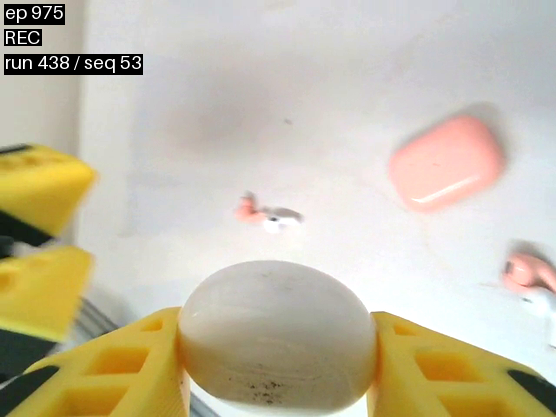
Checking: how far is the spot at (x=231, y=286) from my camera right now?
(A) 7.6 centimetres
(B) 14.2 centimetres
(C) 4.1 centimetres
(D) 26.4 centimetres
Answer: A
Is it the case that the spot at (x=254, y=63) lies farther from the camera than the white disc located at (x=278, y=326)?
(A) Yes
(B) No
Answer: A
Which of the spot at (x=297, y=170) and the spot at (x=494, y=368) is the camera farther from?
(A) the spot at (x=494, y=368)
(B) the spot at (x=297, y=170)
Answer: B
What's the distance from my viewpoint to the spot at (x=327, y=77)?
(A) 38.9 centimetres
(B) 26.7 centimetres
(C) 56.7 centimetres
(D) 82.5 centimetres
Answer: B
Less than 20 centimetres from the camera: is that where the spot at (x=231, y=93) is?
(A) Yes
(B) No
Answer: B
